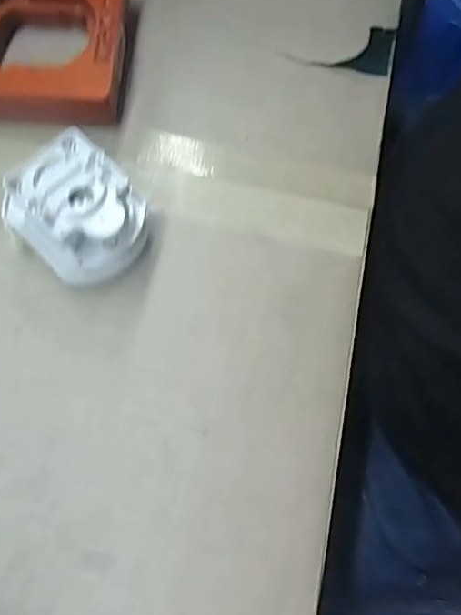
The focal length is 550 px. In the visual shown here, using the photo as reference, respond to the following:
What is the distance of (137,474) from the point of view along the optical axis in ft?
0.84

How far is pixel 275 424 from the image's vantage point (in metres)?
0.26

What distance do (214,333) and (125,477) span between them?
8.2 centimetres

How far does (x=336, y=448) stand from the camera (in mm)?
260

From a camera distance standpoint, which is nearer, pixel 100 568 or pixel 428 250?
pixel 100 568

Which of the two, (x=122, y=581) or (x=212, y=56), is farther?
(x=212, y=56)

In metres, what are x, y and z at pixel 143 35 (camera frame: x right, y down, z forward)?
(-0.056, -0.173, 0.351)

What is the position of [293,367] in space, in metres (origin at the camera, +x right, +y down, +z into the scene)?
(0.032, 0.030, 0.276)

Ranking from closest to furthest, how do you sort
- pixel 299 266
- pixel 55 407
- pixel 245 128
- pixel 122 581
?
pixel 122 581
pixel 55 407
pixel 299 266
pixel 245 128

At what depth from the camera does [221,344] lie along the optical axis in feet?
0.92

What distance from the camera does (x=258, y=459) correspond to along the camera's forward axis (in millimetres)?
257

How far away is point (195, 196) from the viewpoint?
1.017ft

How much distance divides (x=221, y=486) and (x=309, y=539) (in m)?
0.05

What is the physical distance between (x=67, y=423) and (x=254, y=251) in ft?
0.43

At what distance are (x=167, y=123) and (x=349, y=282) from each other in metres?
0.14

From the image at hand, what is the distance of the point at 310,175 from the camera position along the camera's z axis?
0.32m

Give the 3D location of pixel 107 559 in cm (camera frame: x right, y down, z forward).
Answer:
(-5.5, 11.3, 24.4)

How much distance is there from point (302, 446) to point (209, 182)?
6.10 inches

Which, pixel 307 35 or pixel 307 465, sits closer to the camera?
pixel 307 465

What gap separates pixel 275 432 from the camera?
10.32 inches

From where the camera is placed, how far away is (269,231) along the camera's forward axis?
1.008ft

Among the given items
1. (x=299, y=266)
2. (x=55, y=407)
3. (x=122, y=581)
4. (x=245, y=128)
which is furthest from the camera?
(x=245, y=128)

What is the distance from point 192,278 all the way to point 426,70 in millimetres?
708
